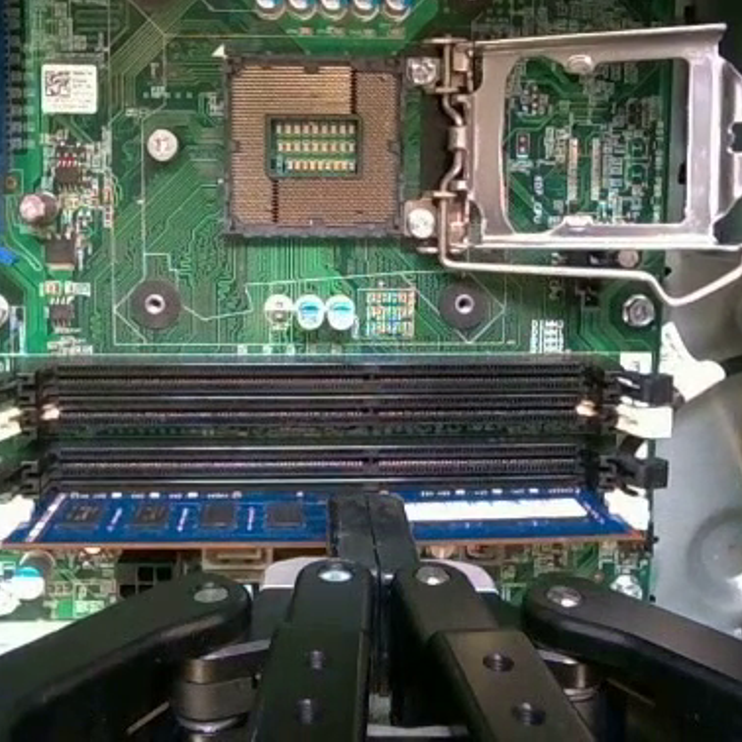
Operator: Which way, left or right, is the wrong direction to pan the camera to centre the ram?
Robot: right
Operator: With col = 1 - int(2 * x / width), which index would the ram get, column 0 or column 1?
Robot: column 1
